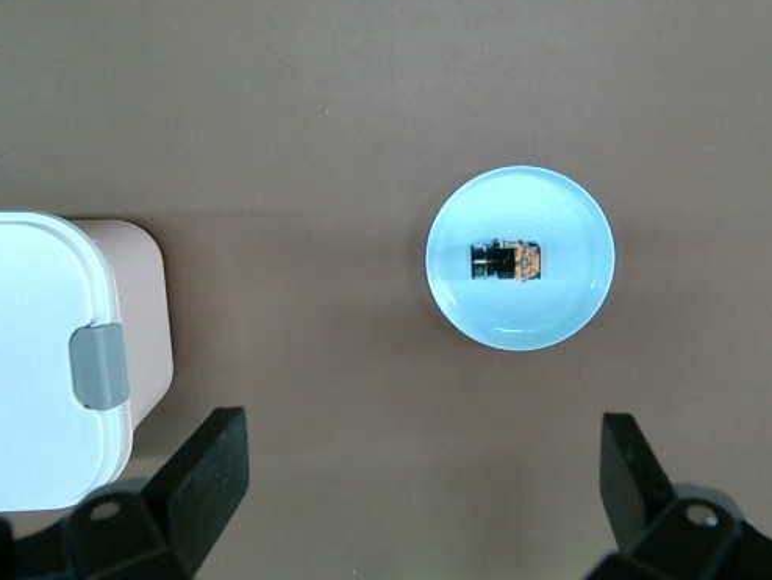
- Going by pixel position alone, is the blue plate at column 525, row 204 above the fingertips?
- Yep.
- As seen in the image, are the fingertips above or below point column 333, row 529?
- Above.
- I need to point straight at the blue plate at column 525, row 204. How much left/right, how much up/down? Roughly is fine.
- Right by 7 cm; up by 1 cm.
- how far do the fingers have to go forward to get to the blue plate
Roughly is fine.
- 44 cm.
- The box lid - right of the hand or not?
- Nope.
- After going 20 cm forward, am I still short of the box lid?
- Yep.
